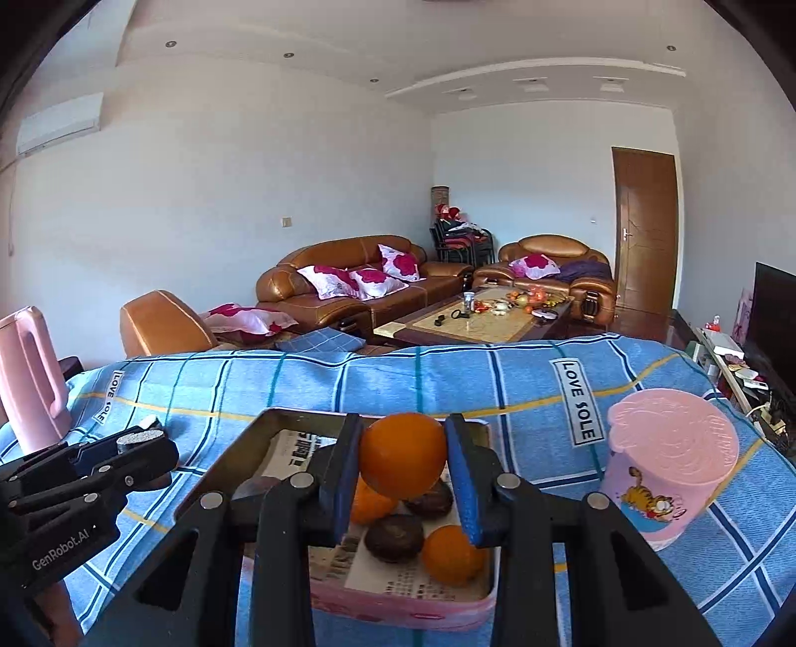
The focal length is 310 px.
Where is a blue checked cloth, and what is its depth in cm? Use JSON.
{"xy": [327, 340], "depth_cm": 146.4}
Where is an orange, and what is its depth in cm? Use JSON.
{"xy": [404, 448], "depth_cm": 10.8}
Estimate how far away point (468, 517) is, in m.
0.075
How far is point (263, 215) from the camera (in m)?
2.310
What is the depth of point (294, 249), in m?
2.634
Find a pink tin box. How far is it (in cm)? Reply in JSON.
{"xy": [349, 583], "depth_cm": 14.5}
